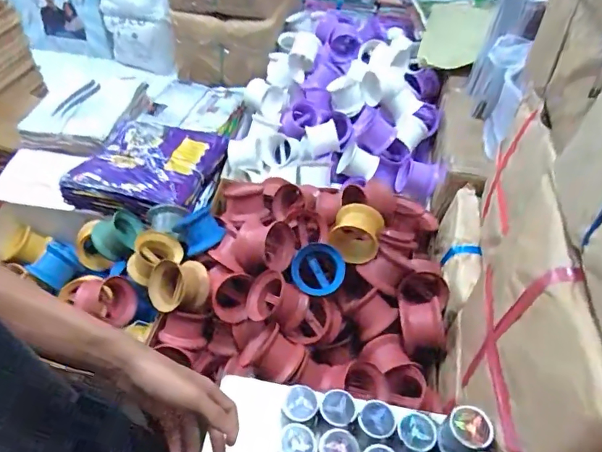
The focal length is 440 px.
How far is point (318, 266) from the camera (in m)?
0.918
